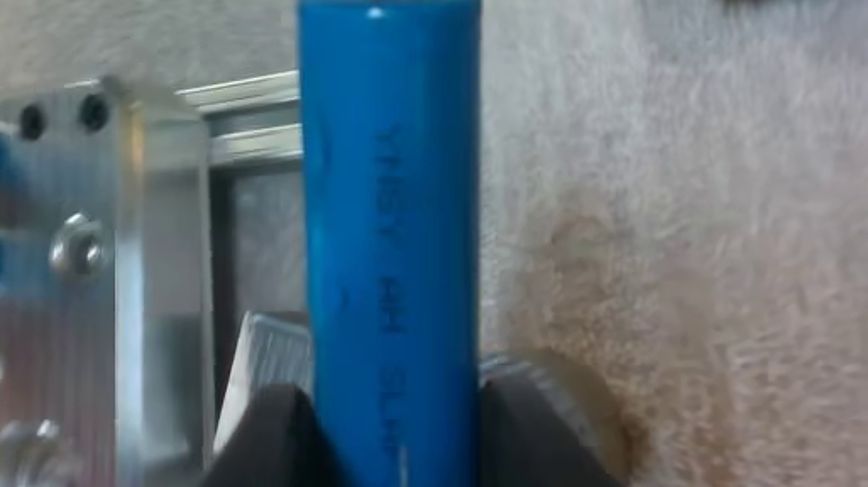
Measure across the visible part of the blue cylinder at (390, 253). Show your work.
Physical size ≈ 1.3 cm
Edges: (308, 253), (476, 253)
Size in pixels = 476 − 308 = 168 px
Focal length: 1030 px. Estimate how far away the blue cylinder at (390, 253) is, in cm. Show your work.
Depth = focal length × physical size / size in pixels = 1030 × 1.3 / 168 = 8.0 cm
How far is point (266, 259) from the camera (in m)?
0.29
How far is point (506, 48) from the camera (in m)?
0.27
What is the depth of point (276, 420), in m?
0.08
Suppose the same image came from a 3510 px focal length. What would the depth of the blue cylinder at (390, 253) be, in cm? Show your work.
Depth = focal length × physical size / size in pixels = 3510 × 1.3 / 168 = 27.2 cm
